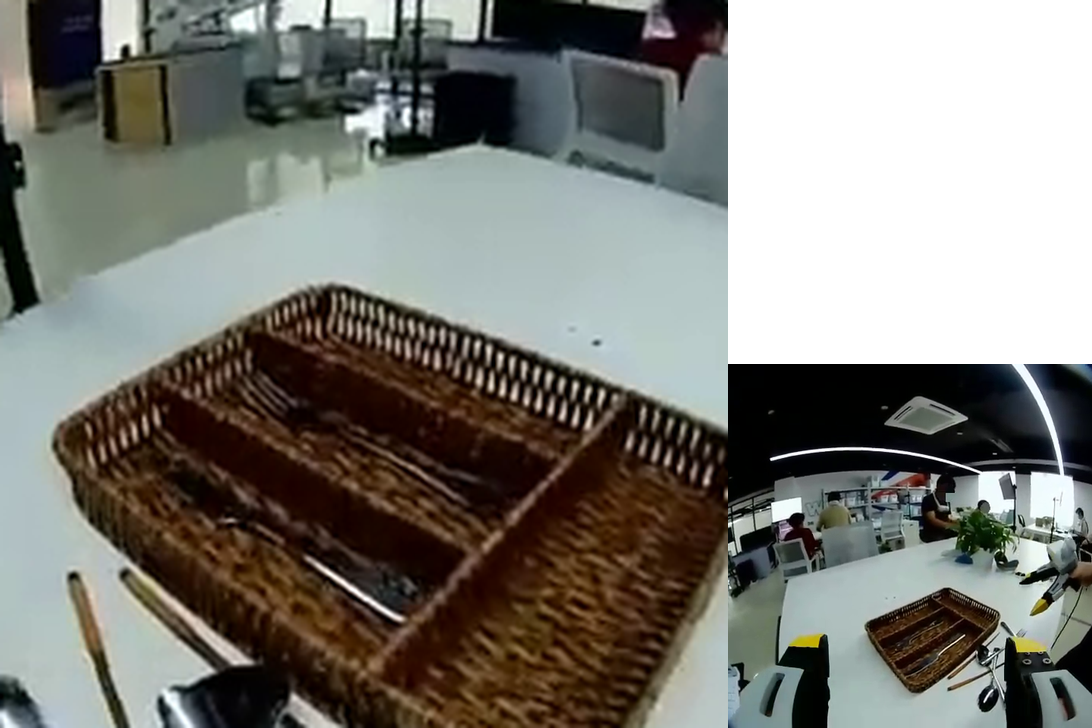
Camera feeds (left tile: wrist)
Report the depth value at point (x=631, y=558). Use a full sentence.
In camera coordinates, point (x=631, y=558) has a depth of 331 mm.
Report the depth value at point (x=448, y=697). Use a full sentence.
In camera coordinates, point (x=448, y=697) has a depth of 266 mm.
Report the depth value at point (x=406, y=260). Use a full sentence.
In camera coordinates, point (x=406, y=260) has a depth of 701 mm.
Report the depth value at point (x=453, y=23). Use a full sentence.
In camera coordinates, point (x=453, y=23) has a depth of 5097 mm.
